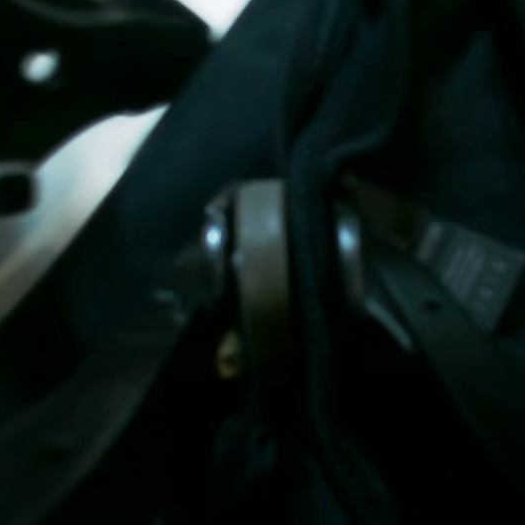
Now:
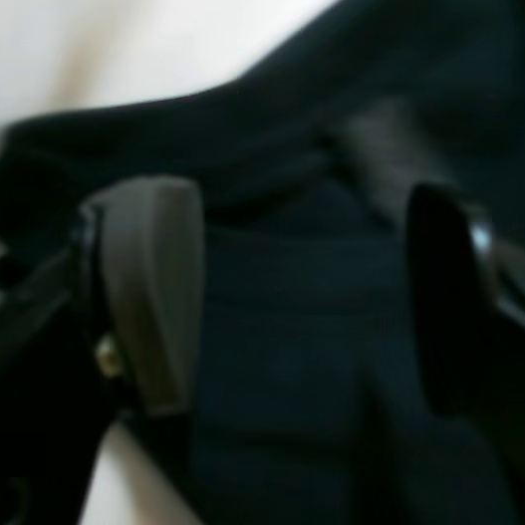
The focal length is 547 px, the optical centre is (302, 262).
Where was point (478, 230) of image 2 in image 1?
moved
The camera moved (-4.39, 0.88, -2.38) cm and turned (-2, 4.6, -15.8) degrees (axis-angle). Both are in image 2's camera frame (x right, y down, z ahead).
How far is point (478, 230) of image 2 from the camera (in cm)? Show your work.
Same point in image 1: it moved, so can't triangulate
Depth by eye ≈ 8.7 cm
